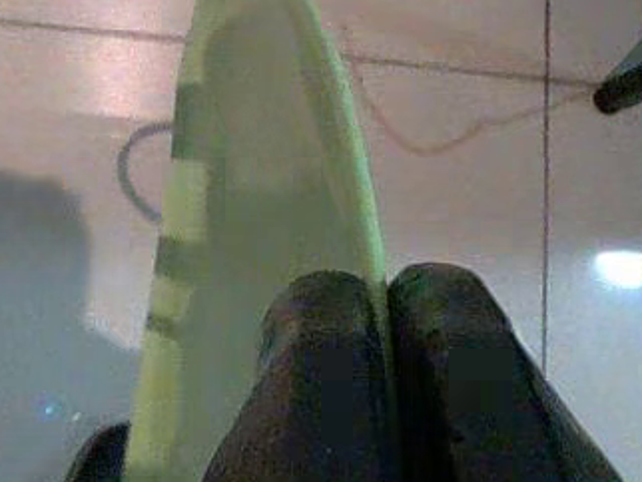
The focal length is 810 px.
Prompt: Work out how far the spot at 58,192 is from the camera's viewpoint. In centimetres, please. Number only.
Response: 60.1

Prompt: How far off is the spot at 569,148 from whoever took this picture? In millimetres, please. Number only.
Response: 686

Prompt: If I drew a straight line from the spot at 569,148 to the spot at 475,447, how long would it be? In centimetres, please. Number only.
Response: 66.0

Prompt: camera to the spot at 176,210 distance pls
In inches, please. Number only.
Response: 8.8

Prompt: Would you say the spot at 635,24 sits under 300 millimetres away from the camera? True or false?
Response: false

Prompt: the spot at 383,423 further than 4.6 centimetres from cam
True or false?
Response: true

